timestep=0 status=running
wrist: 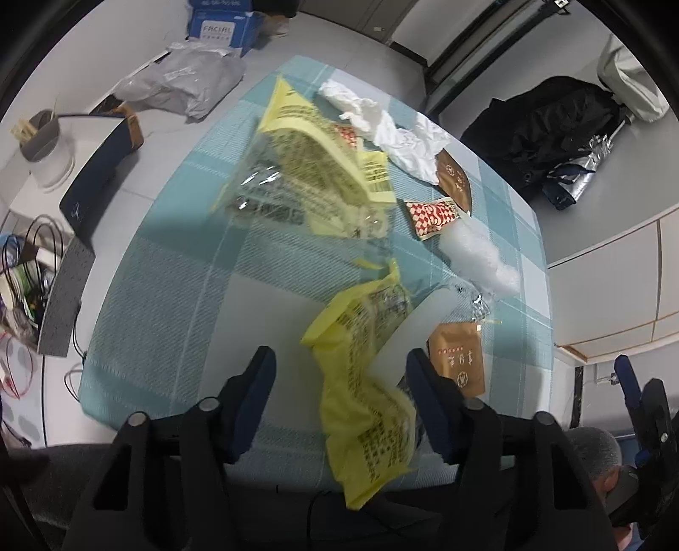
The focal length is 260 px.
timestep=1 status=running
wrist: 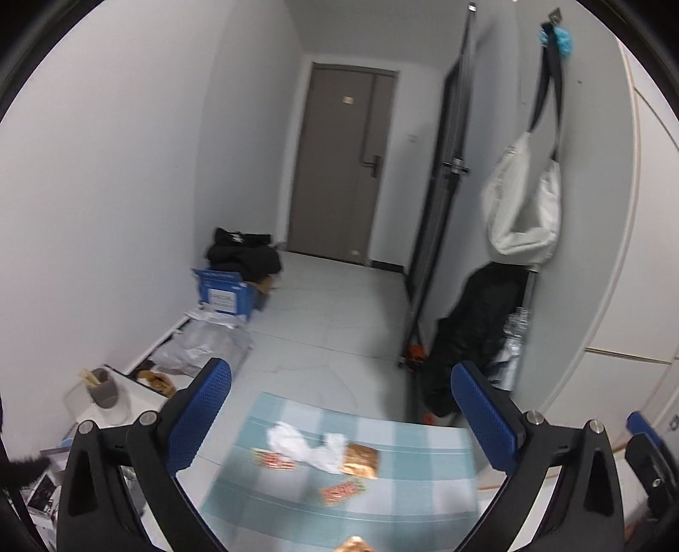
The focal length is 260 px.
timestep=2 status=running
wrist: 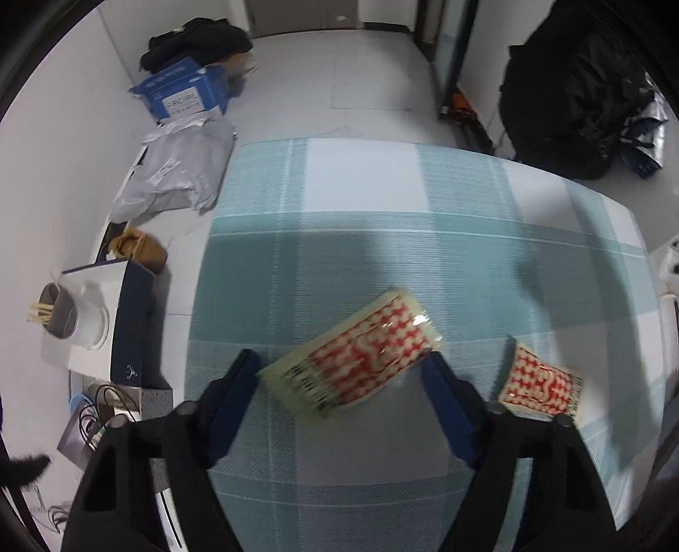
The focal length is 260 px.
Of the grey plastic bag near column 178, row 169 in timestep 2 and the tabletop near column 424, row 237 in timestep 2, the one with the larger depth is the grey plastic bag.
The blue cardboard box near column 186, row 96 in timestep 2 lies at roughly 62.4 centimetres from the camera.
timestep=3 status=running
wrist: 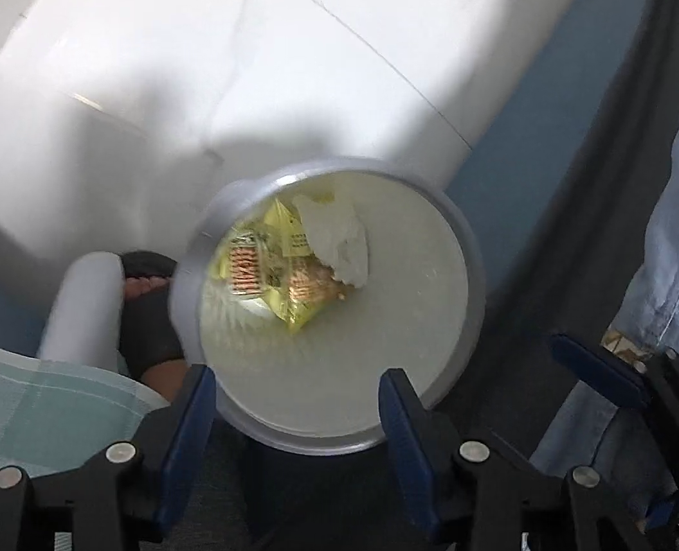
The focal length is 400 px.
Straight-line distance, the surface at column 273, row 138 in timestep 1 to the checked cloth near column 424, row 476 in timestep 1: 216.0 centimetres.
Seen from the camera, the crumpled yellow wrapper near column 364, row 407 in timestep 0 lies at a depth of 12.0 centimetres.
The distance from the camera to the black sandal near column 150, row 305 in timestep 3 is 34.5 centimetres.
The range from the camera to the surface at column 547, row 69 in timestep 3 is 39.1 centimetres.
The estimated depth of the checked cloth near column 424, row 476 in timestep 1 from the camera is 33.8 centimetres.
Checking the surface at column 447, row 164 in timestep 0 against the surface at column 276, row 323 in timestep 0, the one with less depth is the surface at column 276, row 323 in timestep 0.
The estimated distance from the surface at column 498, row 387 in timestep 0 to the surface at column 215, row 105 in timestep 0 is 95.4 centimetres.
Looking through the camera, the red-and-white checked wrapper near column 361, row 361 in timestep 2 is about 10.8 centimetres away.
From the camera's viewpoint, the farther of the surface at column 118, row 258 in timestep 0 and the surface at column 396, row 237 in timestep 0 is the surface at column 118, row 258 in timestep 0.
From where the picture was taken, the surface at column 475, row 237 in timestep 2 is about 13.5 centimetres away.
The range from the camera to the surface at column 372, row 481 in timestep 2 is 10.0 centimetres.
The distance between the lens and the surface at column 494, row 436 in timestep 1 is 6.5 centimetres.
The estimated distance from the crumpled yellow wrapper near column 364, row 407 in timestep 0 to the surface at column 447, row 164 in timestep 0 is 23.5 centimetres.
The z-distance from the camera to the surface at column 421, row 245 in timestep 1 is 208.6 centimetres.
